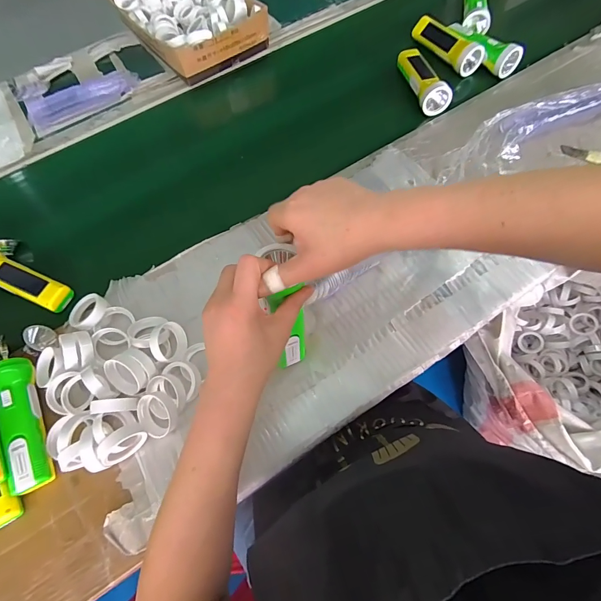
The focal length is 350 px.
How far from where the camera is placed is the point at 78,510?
38.9 centimetres

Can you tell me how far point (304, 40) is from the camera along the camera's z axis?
0.699m

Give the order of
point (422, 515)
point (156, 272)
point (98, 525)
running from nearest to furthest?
point (422, 515)
point (98, 525)
point (156, 272)

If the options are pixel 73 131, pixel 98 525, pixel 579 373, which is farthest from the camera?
pixel 579 373

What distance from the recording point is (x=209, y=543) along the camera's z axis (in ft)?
0.929

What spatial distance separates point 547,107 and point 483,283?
11.95 inches

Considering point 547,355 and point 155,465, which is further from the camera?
point 547,355

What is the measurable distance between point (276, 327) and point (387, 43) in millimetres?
638

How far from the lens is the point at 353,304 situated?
1.614 ft

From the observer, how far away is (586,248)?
0.249 m

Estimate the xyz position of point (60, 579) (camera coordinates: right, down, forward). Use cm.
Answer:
(-25.6, 29.8, 36.1)

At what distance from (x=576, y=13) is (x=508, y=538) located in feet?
3.839

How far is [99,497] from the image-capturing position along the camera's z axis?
393 millimetres

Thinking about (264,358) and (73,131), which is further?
(73,131)

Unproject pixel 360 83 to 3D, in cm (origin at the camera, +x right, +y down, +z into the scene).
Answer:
(12.4, -44.9, 72.1)

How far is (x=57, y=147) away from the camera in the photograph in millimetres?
644

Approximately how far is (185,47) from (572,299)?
3.237 feet

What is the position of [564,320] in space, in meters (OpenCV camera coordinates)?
(0.619, 0.048, 0.826)

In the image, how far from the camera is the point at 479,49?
614 millimetres

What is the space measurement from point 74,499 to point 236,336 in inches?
12.17

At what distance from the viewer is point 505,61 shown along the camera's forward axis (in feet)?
2.010

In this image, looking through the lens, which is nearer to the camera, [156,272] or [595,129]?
[156,272]

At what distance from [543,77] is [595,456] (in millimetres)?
659
